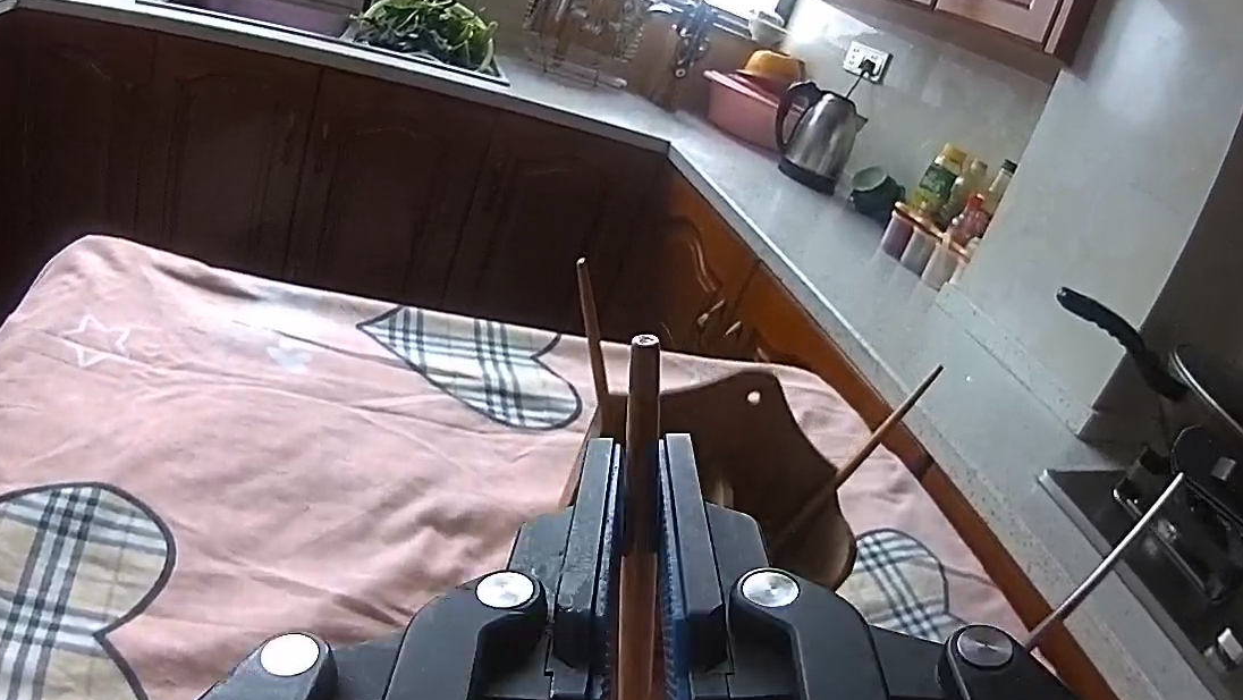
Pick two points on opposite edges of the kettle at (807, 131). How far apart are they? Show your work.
Physical span ~ 19.2 cm
Endpoints: (777, 117), (850, 152)
Span in the image = sqrt((850 - 777)**2 + (152 - 117)**2) = 81 px
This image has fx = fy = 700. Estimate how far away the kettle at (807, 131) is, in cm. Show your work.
Distance from the camera = focal length * physical span / span in the image = 700 * 19.2 / 81 = 165.9 cm
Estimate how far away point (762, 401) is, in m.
0.354
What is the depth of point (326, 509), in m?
0.378
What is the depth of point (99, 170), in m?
1.097
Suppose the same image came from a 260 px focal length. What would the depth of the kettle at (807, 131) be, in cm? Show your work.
Distance from the camera = focal length * physical span / span in the image = 260 * 19.2 / 81 = 61.6 cm
